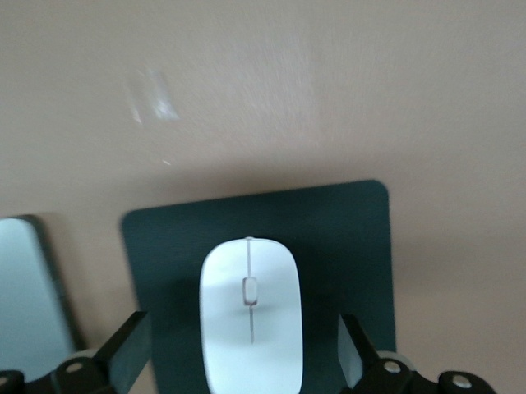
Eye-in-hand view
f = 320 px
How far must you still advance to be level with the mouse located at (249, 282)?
Something like 2.0 centimetres.
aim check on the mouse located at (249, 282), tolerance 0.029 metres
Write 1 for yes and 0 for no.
1
